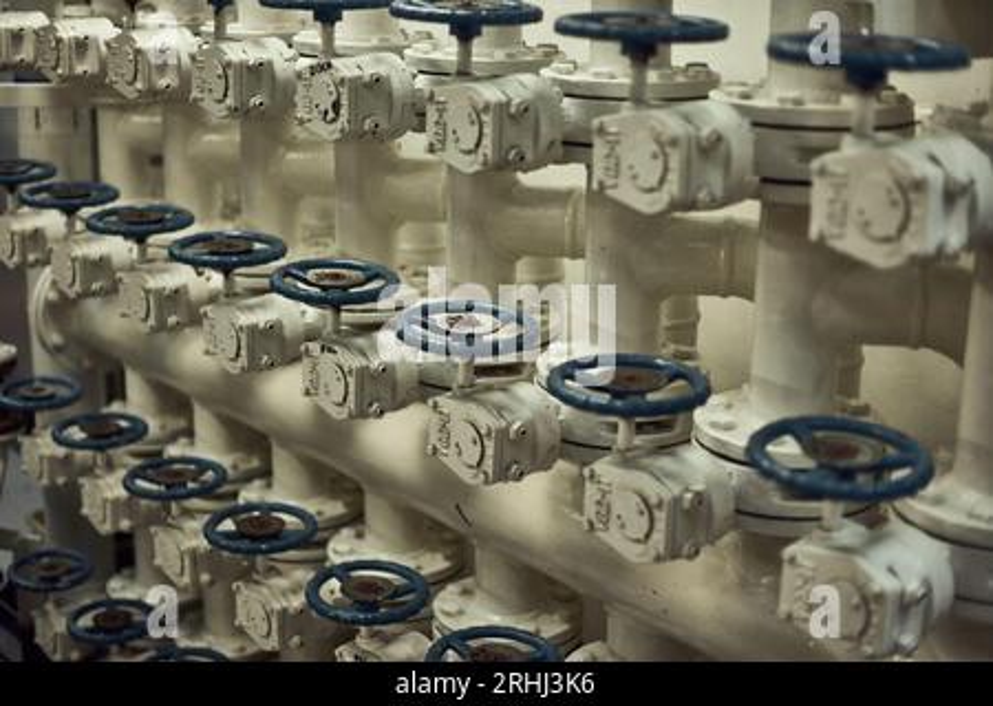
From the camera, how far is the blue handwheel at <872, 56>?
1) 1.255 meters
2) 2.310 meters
2
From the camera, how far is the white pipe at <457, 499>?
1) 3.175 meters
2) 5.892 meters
1
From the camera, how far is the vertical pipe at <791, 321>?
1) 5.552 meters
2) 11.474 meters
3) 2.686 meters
3
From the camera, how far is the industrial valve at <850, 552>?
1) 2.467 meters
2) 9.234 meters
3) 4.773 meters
1
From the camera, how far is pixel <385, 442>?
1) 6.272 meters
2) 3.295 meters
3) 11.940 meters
2
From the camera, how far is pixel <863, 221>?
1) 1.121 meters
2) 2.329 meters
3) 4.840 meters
2
